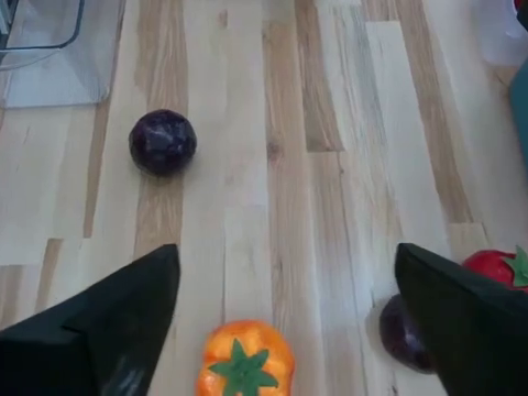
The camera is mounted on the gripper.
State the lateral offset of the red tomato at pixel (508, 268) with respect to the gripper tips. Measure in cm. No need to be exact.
Right: 19 cm.
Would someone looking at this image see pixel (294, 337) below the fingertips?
Yes.
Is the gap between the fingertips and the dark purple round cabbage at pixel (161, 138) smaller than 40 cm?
Yes.
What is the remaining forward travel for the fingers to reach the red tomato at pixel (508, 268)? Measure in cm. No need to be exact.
About 15 cm.
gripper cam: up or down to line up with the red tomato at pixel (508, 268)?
Down.
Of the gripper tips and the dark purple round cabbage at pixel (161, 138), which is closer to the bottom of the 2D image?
The gripper tips.
